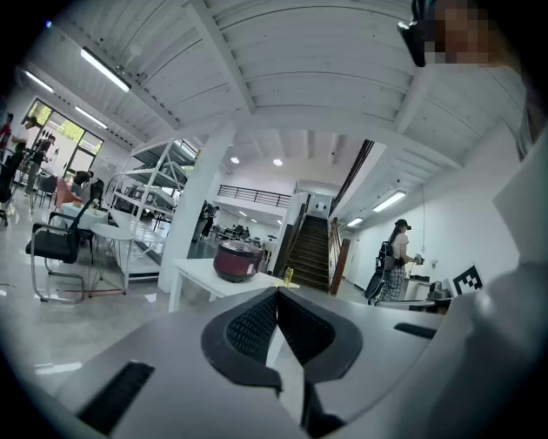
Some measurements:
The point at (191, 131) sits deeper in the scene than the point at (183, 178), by 0.48 m.
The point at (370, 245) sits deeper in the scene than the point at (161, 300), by 2.59 m.
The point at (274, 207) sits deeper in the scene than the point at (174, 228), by 6.15 m.
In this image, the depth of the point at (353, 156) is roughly 6.09 m.
